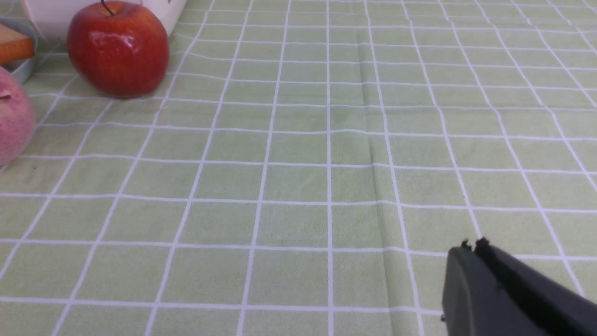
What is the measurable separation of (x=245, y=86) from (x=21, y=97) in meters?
0.176

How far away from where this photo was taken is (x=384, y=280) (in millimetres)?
245

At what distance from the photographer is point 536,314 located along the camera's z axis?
0.264ft

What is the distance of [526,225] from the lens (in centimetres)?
27.5

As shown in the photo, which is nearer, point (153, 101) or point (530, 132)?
point (530, 132)

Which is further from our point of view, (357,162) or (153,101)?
(153,101)

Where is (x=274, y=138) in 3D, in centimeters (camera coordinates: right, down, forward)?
(-2.7, -3.0, 34.1)

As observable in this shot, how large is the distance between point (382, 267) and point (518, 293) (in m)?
0.169

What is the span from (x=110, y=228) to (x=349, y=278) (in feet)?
0.509

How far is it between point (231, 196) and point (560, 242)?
0.703 feet

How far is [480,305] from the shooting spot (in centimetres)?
8.3

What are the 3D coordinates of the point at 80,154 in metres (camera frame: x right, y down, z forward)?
(-0.174, -0.016, 0.326)

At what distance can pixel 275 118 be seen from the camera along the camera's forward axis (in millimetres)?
360

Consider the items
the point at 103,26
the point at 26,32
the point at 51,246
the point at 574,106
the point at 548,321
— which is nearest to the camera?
the point at 548,321

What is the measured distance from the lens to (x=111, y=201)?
11.42 inches

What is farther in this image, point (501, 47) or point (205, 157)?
point (501, 47)

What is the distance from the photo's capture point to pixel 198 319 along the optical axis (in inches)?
8.99

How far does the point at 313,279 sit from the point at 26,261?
173mm

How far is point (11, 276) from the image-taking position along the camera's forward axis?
248 millimetres

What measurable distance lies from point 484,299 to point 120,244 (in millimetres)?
235

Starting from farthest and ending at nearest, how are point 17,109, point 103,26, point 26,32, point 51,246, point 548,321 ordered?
point 26,32
point 103,26
point 17,109
point 51,246
point 548,321

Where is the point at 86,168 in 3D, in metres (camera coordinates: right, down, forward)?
(-0.163, -0.006, 0.314)

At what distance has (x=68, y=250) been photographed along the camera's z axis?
0.856 feet
